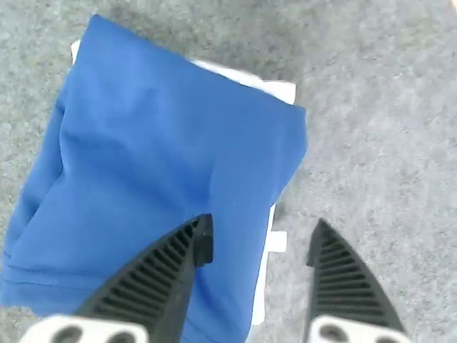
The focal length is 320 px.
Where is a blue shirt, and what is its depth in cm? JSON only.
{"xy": [158, 164], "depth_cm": 20.3}
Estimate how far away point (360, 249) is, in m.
0.24
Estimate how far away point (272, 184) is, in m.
0.21
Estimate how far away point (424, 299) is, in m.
0.25
